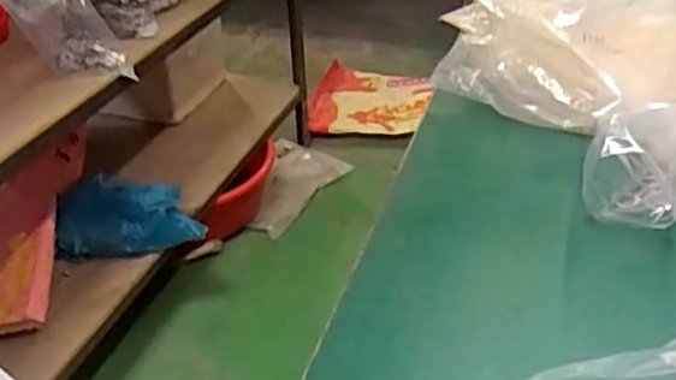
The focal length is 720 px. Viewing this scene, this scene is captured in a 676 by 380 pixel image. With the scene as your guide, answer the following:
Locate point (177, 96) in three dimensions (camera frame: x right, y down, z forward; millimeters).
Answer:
(-370, -215, 1650)

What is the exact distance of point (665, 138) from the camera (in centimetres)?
62.5

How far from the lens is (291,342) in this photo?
4.542 ft

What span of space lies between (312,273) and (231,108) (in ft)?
1.750

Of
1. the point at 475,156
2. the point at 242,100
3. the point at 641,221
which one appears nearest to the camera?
the point at 641,221

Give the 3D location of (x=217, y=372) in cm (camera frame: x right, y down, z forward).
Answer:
(-23.3, 35.1, 138.0)

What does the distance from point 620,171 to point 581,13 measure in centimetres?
21.4

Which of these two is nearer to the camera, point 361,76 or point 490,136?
point 490,136

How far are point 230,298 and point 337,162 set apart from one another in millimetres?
531

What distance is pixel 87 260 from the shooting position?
1.333m

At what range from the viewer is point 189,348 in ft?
4.704

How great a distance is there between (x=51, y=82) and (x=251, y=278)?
63.0 centimetres

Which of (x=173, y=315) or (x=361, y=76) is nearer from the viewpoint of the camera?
(x=173, y=315)

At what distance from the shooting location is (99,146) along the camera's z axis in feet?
5.418

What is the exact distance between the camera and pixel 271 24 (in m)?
2.479

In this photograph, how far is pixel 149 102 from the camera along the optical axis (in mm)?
1657

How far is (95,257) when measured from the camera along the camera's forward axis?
1344mm

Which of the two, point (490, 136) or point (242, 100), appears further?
point (242, 100)

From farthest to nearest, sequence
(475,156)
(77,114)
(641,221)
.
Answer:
(77,114) → (475,156) → (641,221)

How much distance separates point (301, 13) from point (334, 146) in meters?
0.593

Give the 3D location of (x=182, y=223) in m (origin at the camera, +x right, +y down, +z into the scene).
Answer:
(-0.292, 0.062, 1.340)

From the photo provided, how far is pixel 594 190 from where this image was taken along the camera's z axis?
1.955ft

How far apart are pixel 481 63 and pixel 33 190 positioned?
0.921 meters
